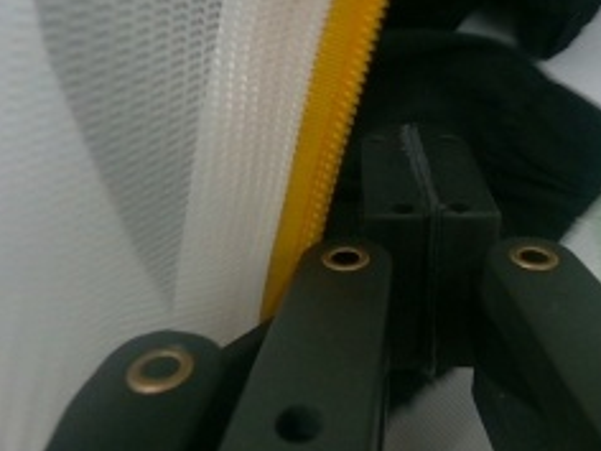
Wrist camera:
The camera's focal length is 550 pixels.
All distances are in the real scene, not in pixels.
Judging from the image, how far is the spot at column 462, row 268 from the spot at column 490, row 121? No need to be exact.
4 cm.

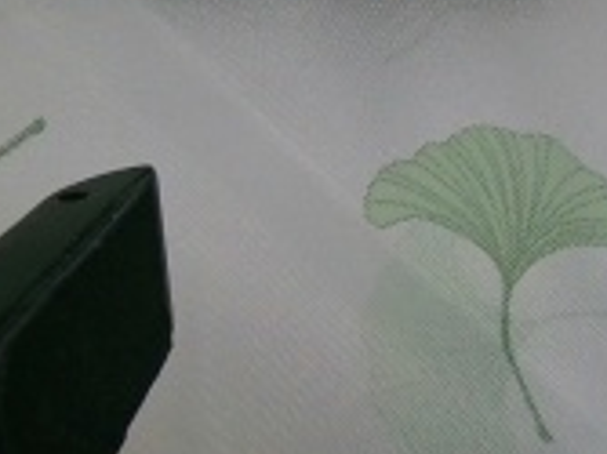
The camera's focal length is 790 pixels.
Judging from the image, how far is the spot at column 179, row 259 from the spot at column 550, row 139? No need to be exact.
10 cm.

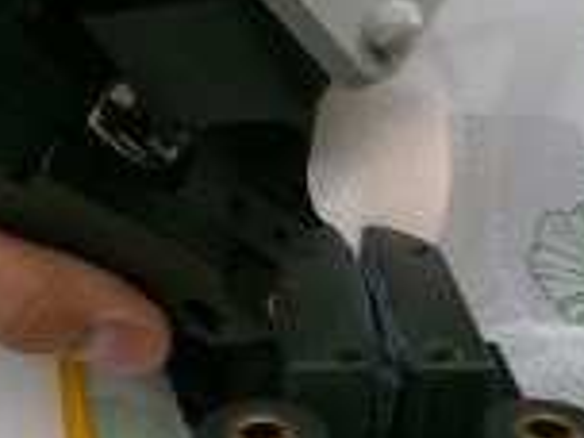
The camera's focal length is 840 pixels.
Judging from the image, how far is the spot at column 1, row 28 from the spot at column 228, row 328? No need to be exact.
6 cm.

